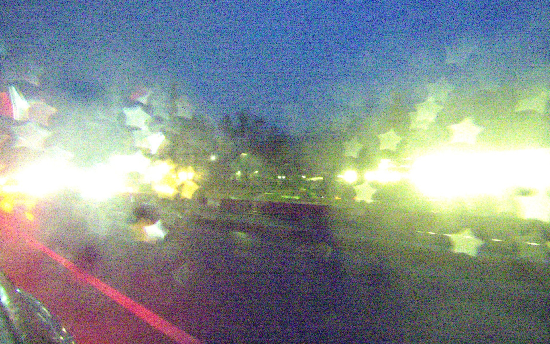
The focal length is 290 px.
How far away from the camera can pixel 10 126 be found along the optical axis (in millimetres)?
3204

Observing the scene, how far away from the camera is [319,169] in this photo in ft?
170

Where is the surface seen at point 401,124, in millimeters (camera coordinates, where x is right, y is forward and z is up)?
(18735, 40927, 6477)

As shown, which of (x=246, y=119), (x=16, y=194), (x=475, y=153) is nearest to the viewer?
(x=16, y=194)

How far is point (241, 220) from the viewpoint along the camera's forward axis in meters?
20.1

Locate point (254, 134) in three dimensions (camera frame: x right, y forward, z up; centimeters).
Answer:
(-404, 7253, 914)

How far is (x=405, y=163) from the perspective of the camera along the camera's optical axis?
131ft

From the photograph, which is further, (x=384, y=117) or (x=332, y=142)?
(x=332, y=142)

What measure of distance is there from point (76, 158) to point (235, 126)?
35.6 metres

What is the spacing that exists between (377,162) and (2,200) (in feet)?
136

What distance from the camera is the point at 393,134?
40586mm

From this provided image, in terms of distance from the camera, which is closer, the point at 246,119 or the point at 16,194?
the point at 16,194

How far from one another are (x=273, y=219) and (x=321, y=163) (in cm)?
3517

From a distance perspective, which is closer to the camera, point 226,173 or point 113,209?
point 113,209

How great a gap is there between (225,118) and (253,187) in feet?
112

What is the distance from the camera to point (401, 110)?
4020 centimetres

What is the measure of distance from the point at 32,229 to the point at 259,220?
13.4 metres

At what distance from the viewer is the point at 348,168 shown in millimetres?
48800

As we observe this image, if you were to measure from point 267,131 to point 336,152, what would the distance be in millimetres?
26789

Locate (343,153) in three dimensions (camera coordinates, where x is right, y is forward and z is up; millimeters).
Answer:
(12921, 51016, 3017)

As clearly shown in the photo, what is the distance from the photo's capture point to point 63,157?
6038 cm

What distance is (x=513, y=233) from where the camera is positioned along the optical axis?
4618 millimetres

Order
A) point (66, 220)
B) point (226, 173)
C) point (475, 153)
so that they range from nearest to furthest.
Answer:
point (66, 220) < point (226, 173) < point (475, 153)
